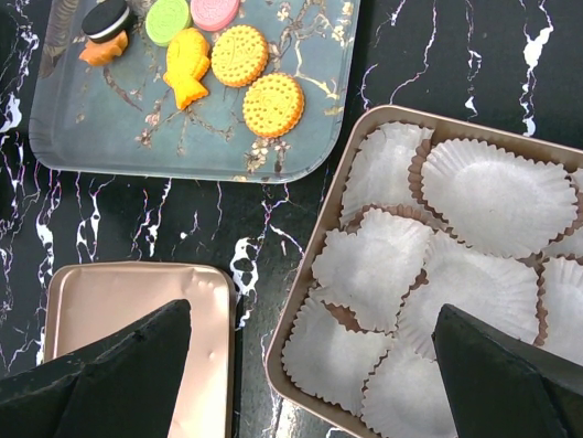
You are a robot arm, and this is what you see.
(1) Gripper's trailing side when heading for the fish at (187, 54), camera view: left or right?
Solution: Right.
(2) After a horizontal flip of this frame, like a selfie preview, where would the fish appear: right or left?
Solution: Right.
